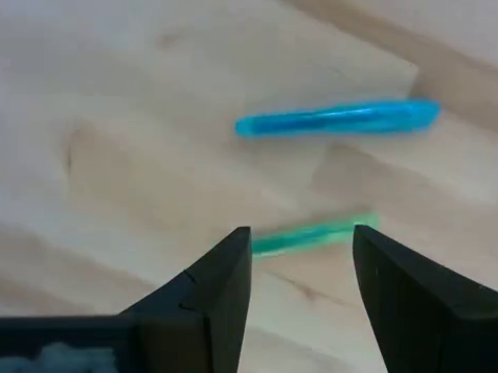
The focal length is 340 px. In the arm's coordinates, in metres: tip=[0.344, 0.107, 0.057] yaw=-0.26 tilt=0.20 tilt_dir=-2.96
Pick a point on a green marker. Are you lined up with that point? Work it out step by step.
Green marker: pixel (312, 237)
Going straight down, the gripper lands at: (321, 169)
Offset right in the picture ≈ -0.003 m
Offset up in the picture ≈ -0.037 m
Picture right, in the arm's axes = (cos(yaw), sin(yaw)) = (cos(-0.26), sin(-0.26)) = (0.966, -0.257)
Picture up, in the arm's axes = (-sin(yaw), cos(yaw)) = (0.257, 0.966)
Move = offset right · picture right + offset up · picture up = -0.003 · (0.966, -0.257) + (-0.037) · (0.257, 0.966) = (-0.012, -0.035) m
Goal = tip + move = (0.344, 0.107) + (-0.012, -0.035) = (0.332, 0.072) m
Length of the move = √((-0.012)² + (-0.035)²) = 0.037 m
Lined up (within 0.02 m)? 0.037 ≥ 0.02, so no
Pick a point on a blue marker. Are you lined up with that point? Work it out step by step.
Blue marker: pixel (336, 118)
Going straight down, the gripper lands at: (321, 169)
Offset right in the picture ≈ 0.004 m
Offset up in the picture ≈ 0.026 m
Picture right, in the arm's axes = (cos(yaw), sin(yaw)) = (cos(-0.26), sin(-0.26)) = (0.966, -0.257)
Picture up, in the arm's axes = (-sin(yaw), cos(yaw)) = (0.257, 0.966)
Move = offset right · picture right + offset up · picture up = 0.004 · (0.966, -0.257) + 0.026 · (0.257, 0.966) = (0.011, 0.024) m
Goal = tip + move = (0.344, 0.107) + (0.011, 0.024) = (0.355, 0.131) m
Length of the move = √(0.011² + 0.024²) = 0.026 m
Lined up (within 0.02 m)? 0.026 ≥ 0.02, so no
